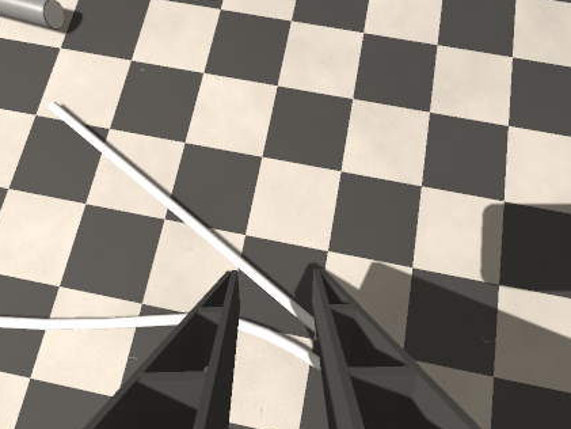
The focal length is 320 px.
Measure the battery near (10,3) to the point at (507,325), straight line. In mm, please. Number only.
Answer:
285
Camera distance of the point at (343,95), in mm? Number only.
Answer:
164
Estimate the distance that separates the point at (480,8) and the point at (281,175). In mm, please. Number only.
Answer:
144
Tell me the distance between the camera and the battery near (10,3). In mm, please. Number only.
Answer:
156
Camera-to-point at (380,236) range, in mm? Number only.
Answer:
152
